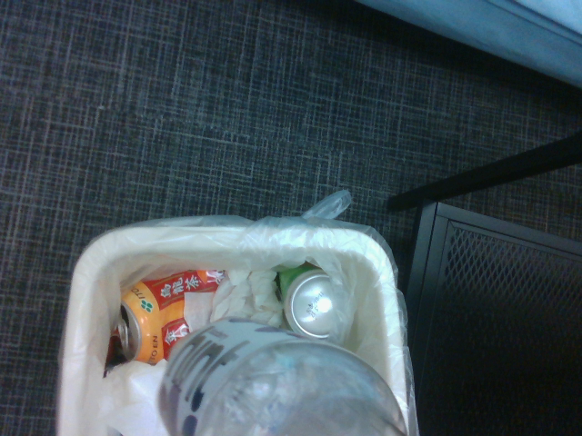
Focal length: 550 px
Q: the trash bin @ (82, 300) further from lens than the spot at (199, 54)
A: No
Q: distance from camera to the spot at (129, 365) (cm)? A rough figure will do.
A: That's 41 cm.
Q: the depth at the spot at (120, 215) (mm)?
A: That's 711 mm.
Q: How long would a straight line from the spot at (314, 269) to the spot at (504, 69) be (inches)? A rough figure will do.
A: Around 24 in, point to point.
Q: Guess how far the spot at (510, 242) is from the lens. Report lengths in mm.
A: The spot at (510, 242) sits about 705 mm away.
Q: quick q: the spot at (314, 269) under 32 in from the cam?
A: Yes
